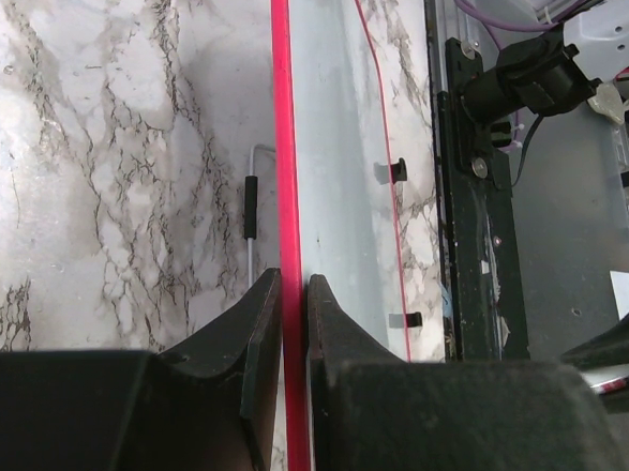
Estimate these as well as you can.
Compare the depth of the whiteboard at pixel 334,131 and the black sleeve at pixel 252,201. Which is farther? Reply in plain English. Comparing the whiteboard at pixel 334,131 with the black sleeve at pixel 252,201, the object at greater depth is the black sleeve.
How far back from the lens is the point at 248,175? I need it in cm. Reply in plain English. In camera coordinates, the point at 248,175 has a depth of 35.4cm.
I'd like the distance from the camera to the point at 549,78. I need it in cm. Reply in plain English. The depth of the point at 549,78 is 44.5cm.
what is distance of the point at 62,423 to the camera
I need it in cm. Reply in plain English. The point at 62,423 has a depth from the camera of 3.0cm.
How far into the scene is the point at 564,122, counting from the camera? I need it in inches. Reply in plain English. Relative to the camera, the point at 564,122 sits at a depth of 28.5in.
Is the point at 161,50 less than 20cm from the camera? No
